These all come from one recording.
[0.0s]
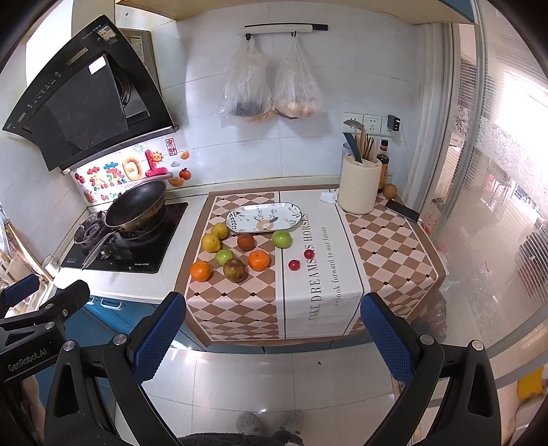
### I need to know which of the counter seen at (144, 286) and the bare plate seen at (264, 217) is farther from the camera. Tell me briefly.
The bare plate is the more distant one.

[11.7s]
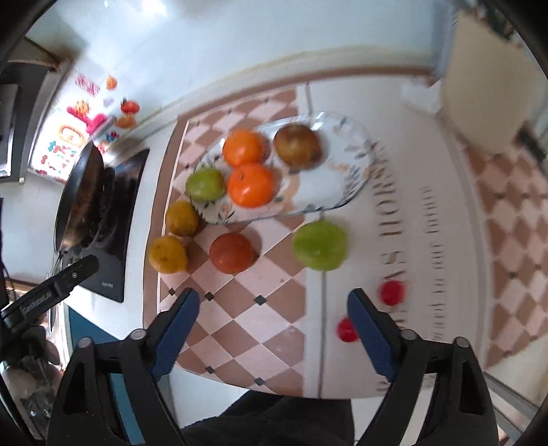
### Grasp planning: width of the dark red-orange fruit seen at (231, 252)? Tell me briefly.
I'd put it at 5.8 cm.

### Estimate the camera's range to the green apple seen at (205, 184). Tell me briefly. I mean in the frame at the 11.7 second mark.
29.2 cm from the camera.

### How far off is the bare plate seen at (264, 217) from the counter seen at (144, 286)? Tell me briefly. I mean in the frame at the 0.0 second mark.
Around 50.7 cm.

